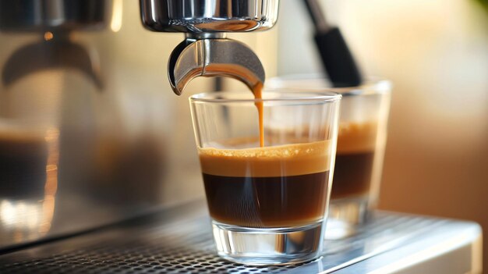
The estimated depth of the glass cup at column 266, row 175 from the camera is 0.433m.
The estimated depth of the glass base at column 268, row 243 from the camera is 0.438m.
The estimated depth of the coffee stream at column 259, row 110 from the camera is 0.444m.
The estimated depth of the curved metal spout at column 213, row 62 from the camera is 0.425m.
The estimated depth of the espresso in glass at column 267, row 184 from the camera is 0.433m.
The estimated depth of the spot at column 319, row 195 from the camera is 0.443m.
